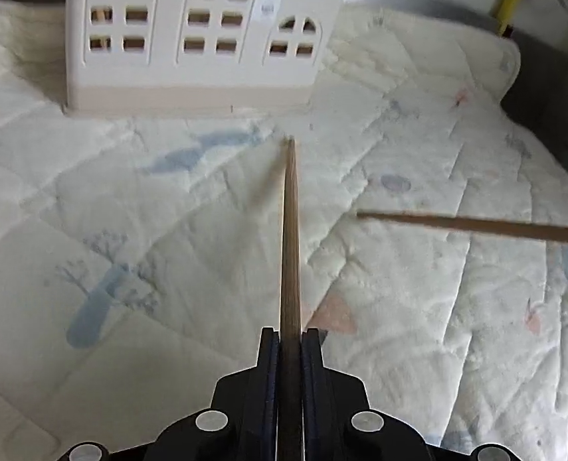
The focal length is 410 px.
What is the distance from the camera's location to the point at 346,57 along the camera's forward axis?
37.5 centimetres

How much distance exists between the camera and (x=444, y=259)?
0.739 feet

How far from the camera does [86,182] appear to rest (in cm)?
20.4

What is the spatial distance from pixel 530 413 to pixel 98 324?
19.9 centimetres

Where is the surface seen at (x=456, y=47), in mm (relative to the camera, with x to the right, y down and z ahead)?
(192, -206, 397)

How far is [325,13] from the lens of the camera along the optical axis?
0.873 ft

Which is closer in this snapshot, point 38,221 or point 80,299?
point 80,299

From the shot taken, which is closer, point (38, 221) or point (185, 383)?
point (185, 383)

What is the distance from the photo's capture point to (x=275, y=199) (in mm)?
229

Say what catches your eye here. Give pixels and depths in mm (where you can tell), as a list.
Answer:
- chopstick [289, 233]
- utensil holder [188, 14]: 226 mm

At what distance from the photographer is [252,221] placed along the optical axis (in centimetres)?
21.2

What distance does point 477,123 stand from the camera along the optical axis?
408 millimetres

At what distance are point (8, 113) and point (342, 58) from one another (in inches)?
11.86

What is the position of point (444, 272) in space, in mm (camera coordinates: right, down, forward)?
(90, 23, 218)

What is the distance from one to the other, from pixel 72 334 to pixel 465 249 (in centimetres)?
22.1

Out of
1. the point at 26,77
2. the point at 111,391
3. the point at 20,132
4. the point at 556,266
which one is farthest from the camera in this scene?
the point at 26,77

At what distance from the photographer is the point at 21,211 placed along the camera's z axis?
177mm

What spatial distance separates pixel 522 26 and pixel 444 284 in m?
0.45
